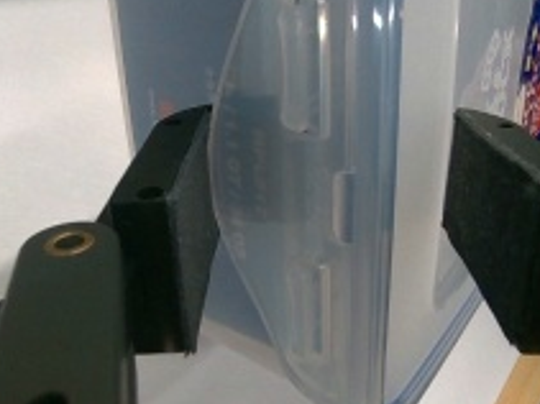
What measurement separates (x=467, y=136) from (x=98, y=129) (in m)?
0.157

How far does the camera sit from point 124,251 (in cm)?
8.2

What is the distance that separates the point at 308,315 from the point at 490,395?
169 millimetres

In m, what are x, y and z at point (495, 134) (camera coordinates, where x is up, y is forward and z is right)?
(0.012, 0.093, 0.039)

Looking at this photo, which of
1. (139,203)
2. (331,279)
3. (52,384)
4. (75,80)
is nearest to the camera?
(52,384)

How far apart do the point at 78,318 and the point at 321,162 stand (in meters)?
0.051

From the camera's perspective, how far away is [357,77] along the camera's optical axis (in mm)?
93

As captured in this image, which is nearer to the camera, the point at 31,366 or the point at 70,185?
the point at 31,366

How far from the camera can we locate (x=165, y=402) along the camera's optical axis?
0.175 metres

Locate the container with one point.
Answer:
[472, 14]

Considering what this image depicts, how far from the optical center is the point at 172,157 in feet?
0.298

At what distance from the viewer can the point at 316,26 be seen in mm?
92

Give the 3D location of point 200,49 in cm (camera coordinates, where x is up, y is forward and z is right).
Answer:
(3.4, 12.2, -1.5)

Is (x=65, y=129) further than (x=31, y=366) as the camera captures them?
Yes

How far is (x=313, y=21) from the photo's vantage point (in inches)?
3.62

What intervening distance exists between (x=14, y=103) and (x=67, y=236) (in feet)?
0.484

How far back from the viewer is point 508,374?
260 millimetres

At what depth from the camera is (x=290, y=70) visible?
0.316 feet
